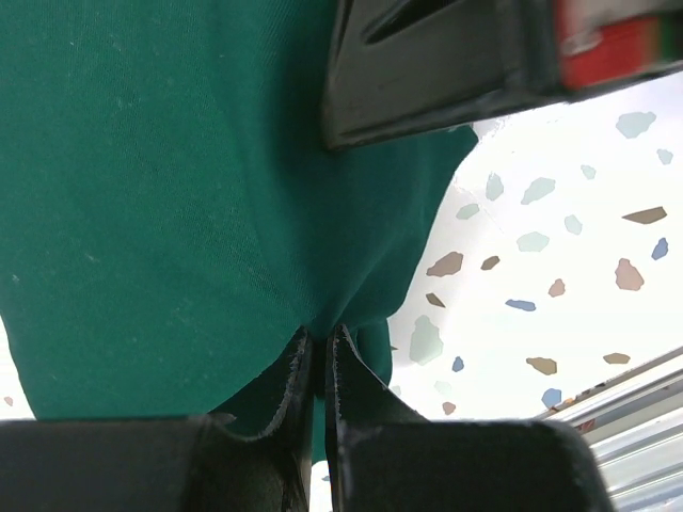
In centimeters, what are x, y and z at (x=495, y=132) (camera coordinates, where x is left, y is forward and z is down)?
(-6.7, 19.0, -5.8)

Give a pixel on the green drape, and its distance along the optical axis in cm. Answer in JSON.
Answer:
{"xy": [160, 192], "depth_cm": 18.7}

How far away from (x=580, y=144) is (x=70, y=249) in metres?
0.249

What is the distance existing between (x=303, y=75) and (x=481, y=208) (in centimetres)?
11.5

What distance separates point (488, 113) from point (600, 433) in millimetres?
267

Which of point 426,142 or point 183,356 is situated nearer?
point 426,142

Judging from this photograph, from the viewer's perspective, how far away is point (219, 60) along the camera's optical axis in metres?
0.151

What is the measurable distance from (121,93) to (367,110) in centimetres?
12.7

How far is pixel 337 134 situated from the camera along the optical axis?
11.4 cm

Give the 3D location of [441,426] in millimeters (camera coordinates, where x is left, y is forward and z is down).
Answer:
(-7, 33, 13)

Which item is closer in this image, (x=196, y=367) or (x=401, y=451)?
(x=401, y=451)

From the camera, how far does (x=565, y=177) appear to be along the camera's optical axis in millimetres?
194

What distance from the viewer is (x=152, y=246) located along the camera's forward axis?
0.198 metres

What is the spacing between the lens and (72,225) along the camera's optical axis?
0.660ft

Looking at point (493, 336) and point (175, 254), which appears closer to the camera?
point (175, 254)

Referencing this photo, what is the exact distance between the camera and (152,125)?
17.6cm

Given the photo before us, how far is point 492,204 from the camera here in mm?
204

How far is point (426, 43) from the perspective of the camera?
0.081m
